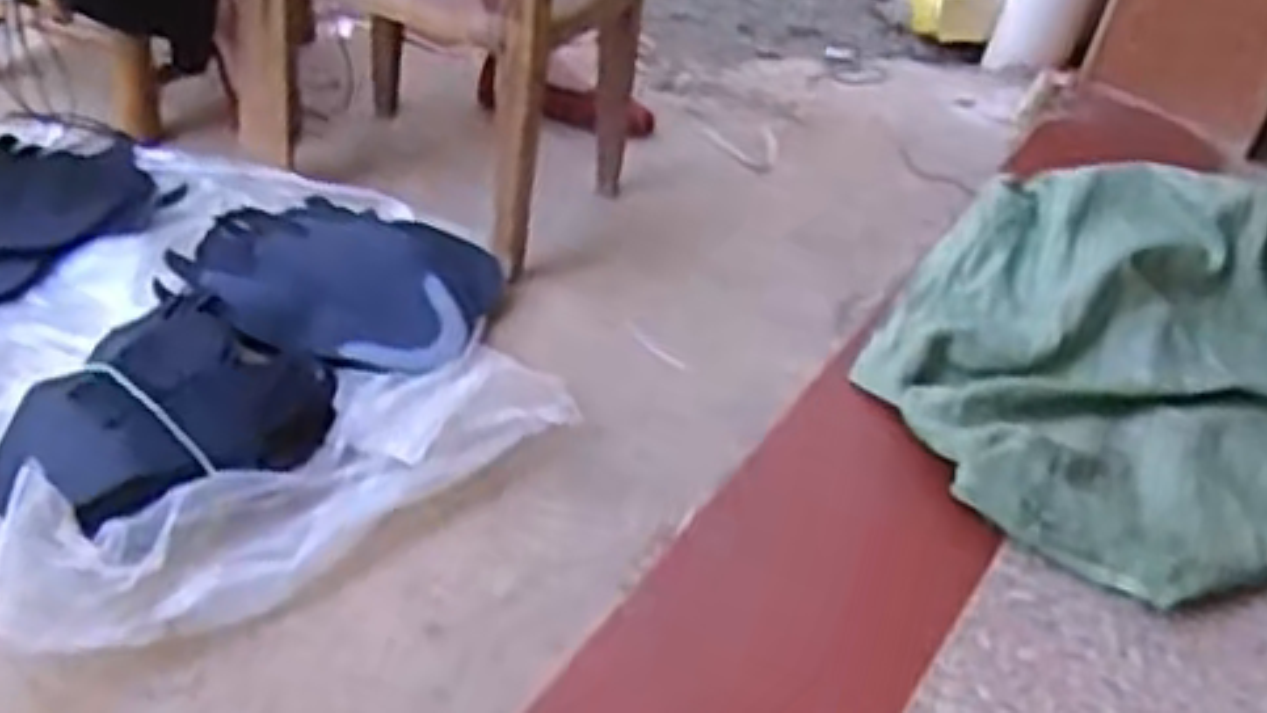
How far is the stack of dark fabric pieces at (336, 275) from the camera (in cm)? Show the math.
Edges: (172, 251), (487, 322)
True size ≈ 32.3 cm
Size in pixels = sqrt((487 - 172)^2 + (322 - 251)^2) = 323 px
Focal length ≈ 1490 px
Distance = focal length * true size / size in pixels = 1490 * 32.3 / 323 = 149.0 cm
